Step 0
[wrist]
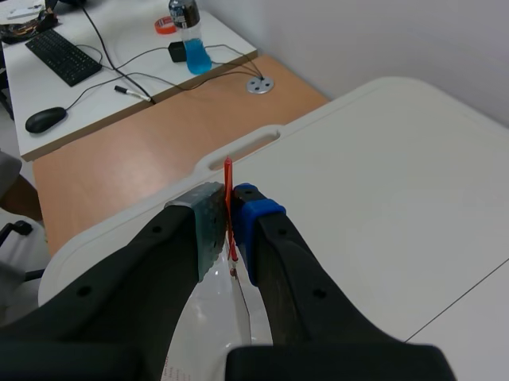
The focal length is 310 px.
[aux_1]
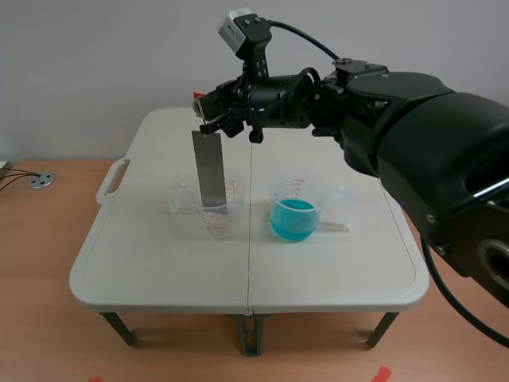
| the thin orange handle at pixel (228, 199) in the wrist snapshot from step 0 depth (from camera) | 5.0 inches |
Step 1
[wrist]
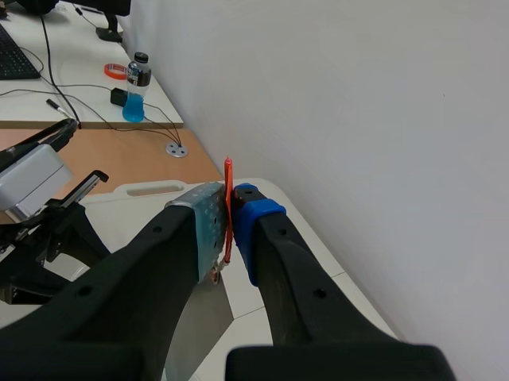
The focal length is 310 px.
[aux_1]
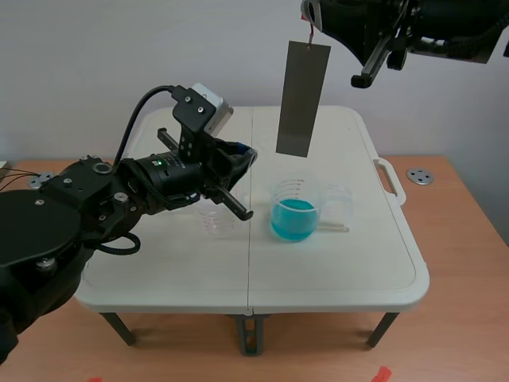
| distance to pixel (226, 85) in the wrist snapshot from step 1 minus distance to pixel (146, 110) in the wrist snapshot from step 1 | -6.4 inches |
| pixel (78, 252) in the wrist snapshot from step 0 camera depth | 13.4 inches |
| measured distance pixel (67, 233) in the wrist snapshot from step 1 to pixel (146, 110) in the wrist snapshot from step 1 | 36.9 inches |
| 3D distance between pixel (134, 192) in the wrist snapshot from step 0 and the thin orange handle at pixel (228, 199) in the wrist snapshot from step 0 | 23.4 inches |
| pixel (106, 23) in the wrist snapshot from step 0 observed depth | 44.7 inches |
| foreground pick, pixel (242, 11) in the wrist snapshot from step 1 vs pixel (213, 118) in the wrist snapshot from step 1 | pixel (242, 11) in the wrist snapshot from step 1 |
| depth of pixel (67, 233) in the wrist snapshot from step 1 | 10.2 inches |
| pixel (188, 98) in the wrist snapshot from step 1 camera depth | 44.8 inches |
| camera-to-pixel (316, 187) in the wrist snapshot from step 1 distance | 29.0 inches |
